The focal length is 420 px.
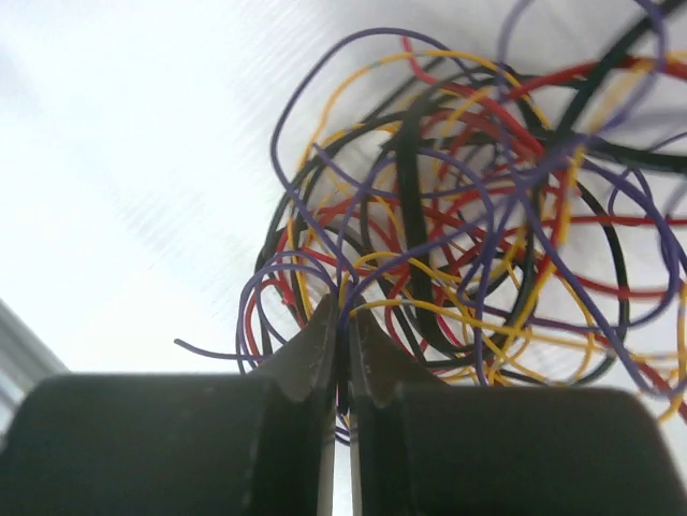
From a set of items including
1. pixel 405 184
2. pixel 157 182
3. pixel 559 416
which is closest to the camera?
pixel 559 416

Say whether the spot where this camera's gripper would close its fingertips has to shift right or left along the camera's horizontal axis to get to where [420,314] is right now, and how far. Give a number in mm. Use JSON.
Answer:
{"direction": "right", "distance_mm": 32}

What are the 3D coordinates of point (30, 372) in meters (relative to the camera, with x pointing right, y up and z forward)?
(-0.191, -0.066, 0.252)

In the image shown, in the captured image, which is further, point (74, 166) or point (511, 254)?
point (74, 166)

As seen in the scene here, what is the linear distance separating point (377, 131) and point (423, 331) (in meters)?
0.09

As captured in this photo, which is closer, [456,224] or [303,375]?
[303,375]

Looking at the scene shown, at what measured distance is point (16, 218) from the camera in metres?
0.22

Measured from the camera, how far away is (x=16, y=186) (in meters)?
0.21

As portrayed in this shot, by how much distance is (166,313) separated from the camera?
0.727ft

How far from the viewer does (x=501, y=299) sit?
0.19m

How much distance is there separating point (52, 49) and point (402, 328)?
0.672 feet

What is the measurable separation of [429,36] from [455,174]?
0.06 m

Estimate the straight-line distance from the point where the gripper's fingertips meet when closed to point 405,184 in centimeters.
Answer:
5.3

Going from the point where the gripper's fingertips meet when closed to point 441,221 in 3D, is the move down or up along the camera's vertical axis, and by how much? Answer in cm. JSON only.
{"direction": "up", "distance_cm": 3.4}

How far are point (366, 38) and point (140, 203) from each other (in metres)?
0.13

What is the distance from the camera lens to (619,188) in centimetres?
16.3

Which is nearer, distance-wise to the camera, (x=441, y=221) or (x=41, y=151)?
(x=441, y=221)

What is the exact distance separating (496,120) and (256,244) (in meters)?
0.12

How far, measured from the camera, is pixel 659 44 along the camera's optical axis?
0.15 m

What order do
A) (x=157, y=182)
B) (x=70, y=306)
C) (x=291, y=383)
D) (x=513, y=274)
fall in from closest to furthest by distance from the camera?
(x=291, y=383), (x=513, y=274), (x=157, y=182), (x=70, y=306)

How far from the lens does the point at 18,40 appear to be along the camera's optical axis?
0.19 m

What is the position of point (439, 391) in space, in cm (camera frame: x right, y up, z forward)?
(0.9, -1.3, 4.1)

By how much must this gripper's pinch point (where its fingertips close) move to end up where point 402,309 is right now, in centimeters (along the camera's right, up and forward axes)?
(2.7, -0.3, 3.7)

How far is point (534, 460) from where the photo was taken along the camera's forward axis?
3.0 cm

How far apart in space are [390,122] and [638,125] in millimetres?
96

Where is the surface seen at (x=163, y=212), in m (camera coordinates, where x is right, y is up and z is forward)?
(-0.089, 0.025, 0.205)

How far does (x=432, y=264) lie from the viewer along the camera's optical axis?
0.17 m
